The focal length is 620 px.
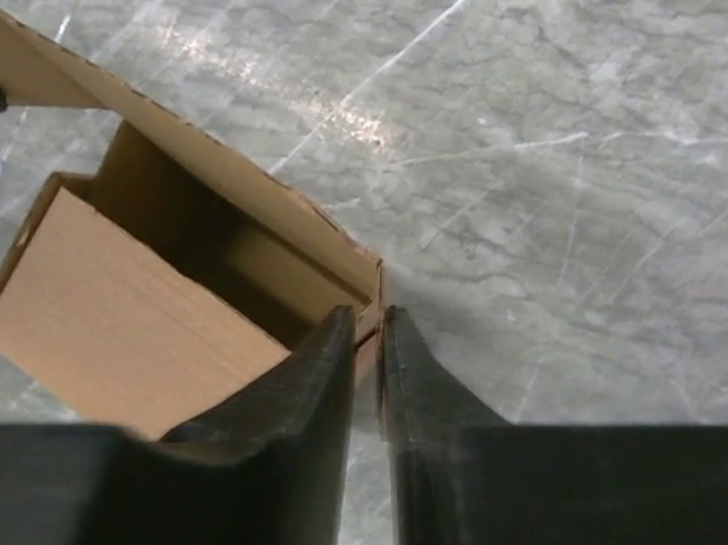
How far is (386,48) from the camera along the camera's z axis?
28.3cm

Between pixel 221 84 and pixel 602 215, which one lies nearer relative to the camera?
pixel 602 215

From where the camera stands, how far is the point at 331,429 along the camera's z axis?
0.358ft

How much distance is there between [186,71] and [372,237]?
12.3 centimetres

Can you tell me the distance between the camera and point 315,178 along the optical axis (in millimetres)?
290

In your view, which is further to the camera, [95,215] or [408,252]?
[408,252]

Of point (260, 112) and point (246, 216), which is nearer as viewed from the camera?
point (246, 216)

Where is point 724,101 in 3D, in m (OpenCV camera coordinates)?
(0.156, -0.074, 0.257)

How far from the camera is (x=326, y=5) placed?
11.33 inches

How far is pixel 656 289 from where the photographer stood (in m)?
0.26

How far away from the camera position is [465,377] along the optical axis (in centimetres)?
28.0

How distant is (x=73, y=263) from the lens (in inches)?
7.77

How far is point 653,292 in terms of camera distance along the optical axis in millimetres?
265

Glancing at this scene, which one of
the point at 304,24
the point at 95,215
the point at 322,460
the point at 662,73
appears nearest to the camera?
the point at 322,460

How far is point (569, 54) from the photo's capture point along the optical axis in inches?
10.58

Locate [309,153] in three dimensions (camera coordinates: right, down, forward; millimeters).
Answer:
(-25, -56, 291)

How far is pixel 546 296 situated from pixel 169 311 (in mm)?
162

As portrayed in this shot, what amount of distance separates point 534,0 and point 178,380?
0.22 m

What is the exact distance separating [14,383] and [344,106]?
21.7cm

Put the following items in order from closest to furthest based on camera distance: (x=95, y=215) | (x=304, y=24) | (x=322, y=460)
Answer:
(x=322, y=460), (x=95, y=215), (x=304, y=24)

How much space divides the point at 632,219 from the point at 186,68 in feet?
0.72

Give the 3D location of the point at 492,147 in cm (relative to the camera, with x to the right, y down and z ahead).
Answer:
(5.8, -5.7, 27.6)

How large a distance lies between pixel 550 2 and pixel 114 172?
0.652ft
